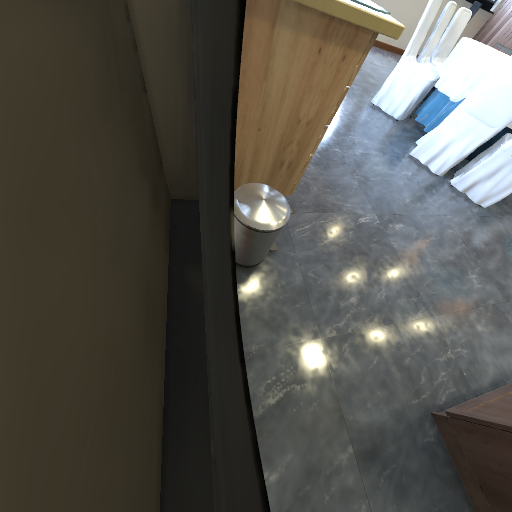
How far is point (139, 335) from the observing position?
0.47 meters

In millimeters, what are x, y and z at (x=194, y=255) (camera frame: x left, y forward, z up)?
(322, 982, 3)

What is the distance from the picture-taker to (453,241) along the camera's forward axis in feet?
5.17

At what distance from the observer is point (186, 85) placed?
2.172ft

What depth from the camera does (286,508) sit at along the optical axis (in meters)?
0.64

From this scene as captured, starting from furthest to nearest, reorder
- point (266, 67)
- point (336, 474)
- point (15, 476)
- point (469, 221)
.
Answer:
point (469, 221), point (336, 474), point (266, 67), point (15, 476)

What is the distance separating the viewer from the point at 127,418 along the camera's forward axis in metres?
0.38

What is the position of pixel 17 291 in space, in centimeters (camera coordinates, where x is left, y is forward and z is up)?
(21.0, 16.5, -3.1)

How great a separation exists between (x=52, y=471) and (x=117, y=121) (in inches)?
21.73

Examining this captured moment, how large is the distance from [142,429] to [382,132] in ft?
10.51

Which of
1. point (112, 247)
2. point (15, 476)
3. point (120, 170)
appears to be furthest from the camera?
point (120, 170)

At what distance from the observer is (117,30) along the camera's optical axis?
42.0 centimetres

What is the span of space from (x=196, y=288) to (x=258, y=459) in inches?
37.34

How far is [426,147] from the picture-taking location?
2014 millimetres

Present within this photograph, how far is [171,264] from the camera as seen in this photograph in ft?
3.06

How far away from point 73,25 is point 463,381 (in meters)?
1.85

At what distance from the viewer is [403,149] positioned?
2.19 m

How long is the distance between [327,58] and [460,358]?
1617mm

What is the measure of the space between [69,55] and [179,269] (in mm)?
769

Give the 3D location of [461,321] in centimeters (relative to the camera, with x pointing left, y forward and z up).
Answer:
(-131.1, 119.6, -41.8)

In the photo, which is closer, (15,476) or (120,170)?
(15,476)

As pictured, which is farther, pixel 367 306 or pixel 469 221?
pixel 469 221

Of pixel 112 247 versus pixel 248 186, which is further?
pixel 248 186
